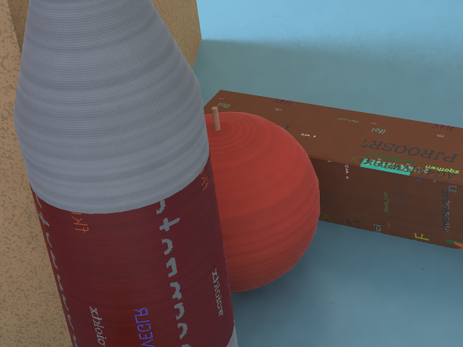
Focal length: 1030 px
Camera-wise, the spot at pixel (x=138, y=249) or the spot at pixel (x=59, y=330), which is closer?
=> The spot at pixel (x=138, y=249), it seems.
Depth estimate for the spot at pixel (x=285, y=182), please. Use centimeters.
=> That's 41.7 centimetres.
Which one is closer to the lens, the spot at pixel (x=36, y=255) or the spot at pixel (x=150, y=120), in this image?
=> That's the spot at pixel (x=150, y=120).
